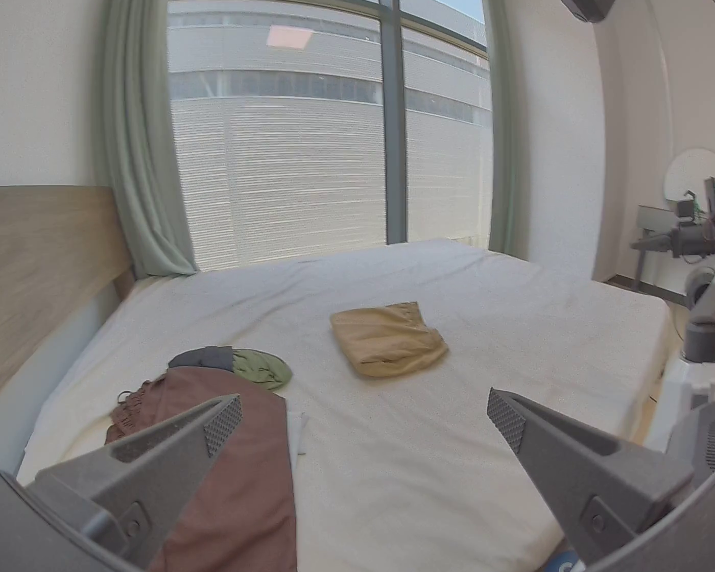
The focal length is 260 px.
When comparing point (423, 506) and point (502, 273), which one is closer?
point (423, 506)

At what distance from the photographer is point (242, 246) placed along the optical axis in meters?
1.40

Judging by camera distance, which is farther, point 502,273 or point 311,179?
point 311,179

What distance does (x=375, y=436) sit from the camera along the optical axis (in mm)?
407

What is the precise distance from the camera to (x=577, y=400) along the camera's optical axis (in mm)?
410

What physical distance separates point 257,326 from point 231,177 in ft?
3.13

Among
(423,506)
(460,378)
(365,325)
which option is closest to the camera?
(423,506)

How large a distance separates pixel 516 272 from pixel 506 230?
110.2cm

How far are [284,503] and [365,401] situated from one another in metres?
0.24

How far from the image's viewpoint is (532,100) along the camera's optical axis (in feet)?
5.00

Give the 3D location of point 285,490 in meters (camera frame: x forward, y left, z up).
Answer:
(0.301, 0.096, -0.276)

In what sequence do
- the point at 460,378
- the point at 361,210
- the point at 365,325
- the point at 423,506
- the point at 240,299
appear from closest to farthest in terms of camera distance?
1. the point at 423,506
2. the point at 460,378
3. the point at 365,325
4. the point at 240,299
5. the point at 361,210

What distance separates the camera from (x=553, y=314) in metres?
0.72

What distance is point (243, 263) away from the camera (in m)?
1.44

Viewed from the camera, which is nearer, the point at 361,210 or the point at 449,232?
the point at 361,210

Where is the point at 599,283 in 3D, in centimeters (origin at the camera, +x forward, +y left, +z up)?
(91.5, -106.9, -1.0)

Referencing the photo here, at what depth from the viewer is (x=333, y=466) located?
357 mm

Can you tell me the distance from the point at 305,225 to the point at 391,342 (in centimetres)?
115.8

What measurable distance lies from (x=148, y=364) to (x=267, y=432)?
15.31 inches

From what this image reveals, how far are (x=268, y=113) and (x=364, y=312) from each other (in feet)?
4.12

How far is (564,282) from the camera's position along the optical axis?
962mm

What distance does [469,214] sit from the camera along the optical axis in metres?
2.01

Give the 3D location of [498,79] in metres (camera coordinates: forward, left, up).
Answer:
(1.573, -1.124, 1.616)
